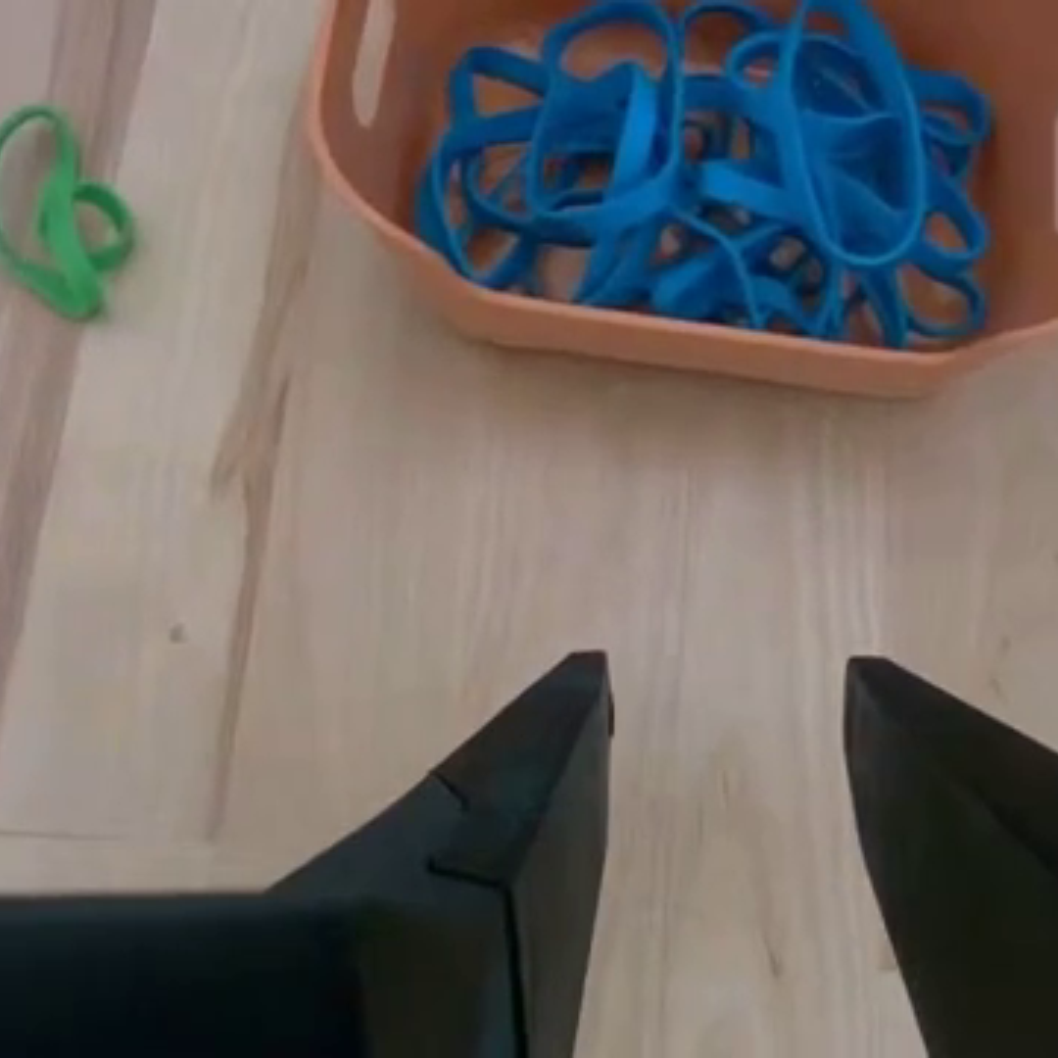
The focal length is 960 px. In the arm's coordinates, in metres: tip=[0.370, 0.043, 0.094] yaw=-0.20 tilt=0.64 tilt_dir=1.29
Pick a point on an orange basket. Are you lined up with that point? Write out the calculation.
Orange basket: pixel (1038, 48)
Where the gripper would land, going straight down: (663, 744)
Gap right in the picture ≈ 0.084 m
Gap up in the picture ≈ 0.152 m
Picture right, in the arm's axes = (cos(yaw), sin(yaw)) = (cos(-0.20), sin(-0.20)) = (0.980, -0.199)
Picture up, in the arm's axes = (-sin(yaw), cos(yaw)) = (0.199, 0.980)
Move = gap right × picture right + gap up × picture up = 0.084 × (0.980, -0.199) + 0.152 × (0.199, 0.980) = (0.113, 0.132) m
Target = tip + move = (0.370, 0.043) + (0.113, 0.132) = (0.483, 0.175) m
Length of the move = √(0.113² + 0.132²) = 0.174 m
Lined up (within 0.02 m)? 0.174 ≥ 0.02, so no
